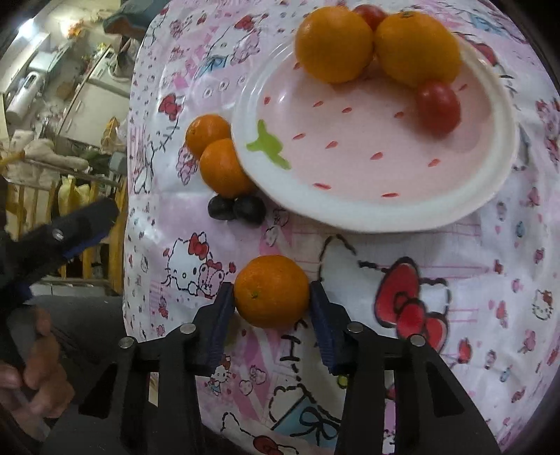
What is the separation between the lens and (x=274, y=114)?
14.8 cm

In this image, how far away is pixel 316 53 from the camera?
0.100 meters

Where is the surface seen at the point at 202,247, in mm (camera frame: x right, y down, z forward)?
(-56, 12, 170)

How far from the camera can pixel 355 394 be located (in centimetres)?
4.5

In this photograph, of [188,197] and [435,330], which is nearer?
[435,330]

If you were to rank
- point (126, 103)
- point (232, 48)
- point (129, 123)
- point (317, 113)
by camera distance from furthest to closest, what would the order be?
point (126, 103), point (129, 123), point (232, 48), point (317, 113)

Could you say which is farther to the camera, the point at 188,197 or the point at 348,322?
the point at 188,197

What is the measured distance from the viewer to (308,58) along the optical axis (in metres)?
0.107

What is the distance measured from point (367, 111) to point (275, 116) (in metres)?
0.069

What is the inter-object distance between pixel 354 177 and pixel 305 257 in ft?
0.182

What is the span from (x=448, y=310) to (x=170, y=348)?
4.95 inches

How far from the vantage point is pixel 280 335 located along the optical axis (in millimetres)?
127

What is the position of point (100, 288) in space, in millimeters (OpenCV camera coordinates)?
(-1193, 389, 1128)

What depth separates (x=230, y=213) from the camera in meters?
0.150

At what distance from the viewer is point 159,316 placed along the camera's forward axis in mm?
181

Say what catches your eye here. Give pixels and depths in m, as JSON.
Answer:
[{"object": "plate", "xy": [315, 195], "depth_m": 0.110}]

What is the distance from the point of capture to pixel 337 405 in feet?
0.290

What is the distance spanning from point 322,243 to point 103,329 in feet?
1.093
